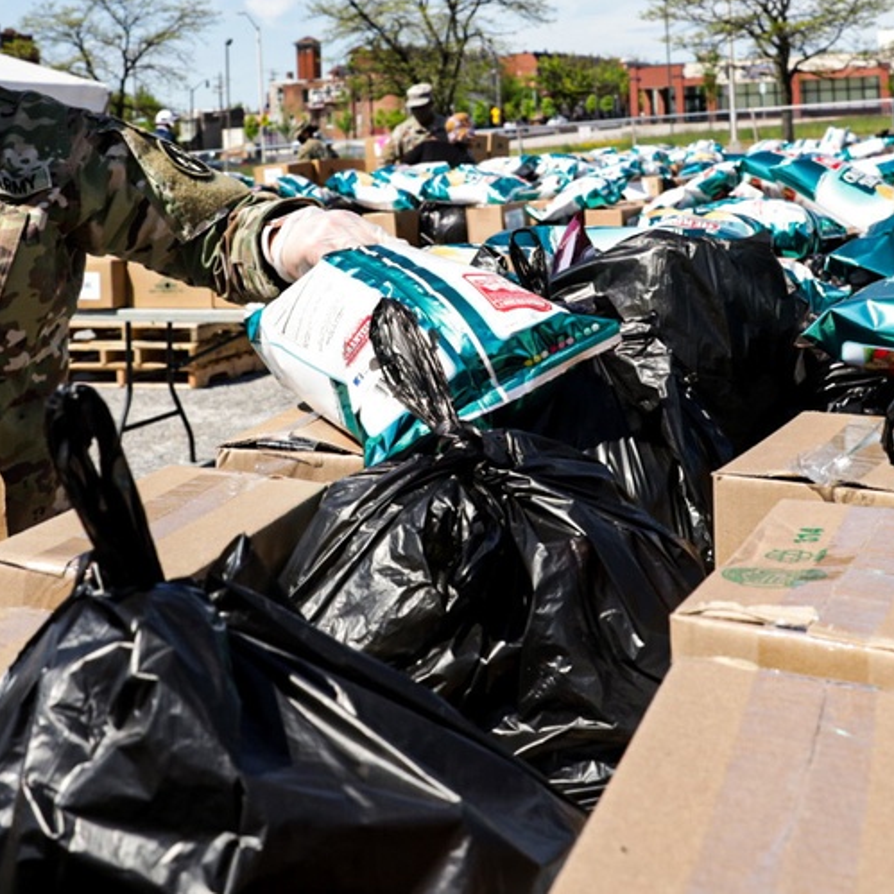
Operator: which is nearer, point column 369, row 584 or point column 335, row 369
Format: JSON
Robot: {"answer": "point column 369, row 584"}
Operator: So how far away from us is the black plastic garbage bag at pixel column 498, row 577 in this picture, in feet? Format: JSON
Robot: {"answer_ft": 4.1}
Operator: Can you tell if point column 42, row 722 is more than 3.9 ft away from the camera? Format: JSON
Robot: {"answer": false}
